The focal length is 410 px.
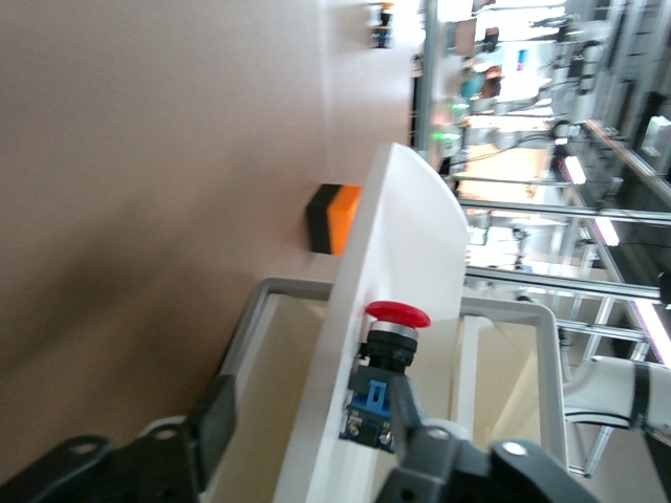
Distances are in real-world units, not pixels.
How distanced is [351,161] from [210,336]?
1.495 feet

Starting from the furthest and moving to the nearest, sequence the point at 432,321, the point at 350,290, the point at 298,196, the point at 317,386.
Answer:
1. the point at 298,196
2. the point at 432,321
3. the point at 350,290
4. the point at 317,386

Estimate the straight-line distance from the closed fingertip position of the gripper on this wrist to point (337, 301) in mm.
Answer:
59

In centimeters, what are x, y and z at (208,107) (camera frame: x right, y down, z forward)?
(-10.2, -11.6, 31.6)

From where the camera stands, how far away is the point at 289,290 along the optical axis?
0.426m

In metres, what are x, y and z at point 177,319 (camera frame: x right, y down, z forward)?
(-0.124, 0.048, 0.311)

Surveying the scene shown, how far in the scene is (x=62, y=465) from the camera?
9.8 centimetres

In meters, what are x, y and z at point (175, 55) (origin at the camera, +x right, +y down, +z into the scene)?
(-0.112, -0.138, 0.276)

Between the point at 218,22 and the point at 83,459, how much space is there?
31.9 centimetres

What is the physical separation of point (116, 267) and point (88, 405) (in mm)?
83

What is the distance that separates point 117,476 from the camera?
10.4 centimetres

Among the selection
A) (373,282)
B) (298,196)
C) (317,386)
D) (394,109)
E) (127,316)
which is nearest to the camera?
(317,386)

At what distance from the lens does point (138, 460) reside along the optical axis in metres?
0.108

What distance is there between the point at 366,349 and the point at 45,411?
17.4 centimetres

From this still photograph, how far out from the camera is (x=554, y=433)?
30.5cm

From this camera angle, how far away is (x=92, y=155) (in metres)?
0.224

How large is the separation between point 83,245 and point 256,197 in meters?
0.199

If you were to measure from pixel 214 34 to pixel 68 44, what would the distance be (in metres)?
0.134

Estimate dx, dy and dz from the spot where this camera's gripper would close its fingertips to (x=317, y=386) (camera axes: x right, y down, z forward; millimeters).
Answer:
(0, -1, 25)

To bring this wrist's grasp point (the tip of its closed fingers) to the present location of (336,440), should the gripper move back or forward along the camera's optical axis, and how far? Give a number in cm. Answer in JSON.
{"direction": "forward", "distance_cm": 3.0}

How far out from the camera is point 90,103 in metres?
0.219

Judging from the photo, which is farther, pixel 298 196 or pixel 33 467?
pixel 298 196

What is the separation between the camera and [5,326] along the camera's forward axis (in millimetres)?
190

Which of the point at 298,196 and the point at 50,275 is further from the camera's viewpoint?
the point at 298,196

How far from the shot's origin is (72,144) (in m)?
0.211

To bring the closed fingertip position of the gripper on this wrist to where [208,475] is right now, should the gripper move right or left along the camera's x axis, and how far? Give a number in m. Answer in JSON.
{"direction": "left", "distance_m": 0.029}

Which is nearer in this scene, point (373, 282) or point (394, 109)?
point (373, 282)
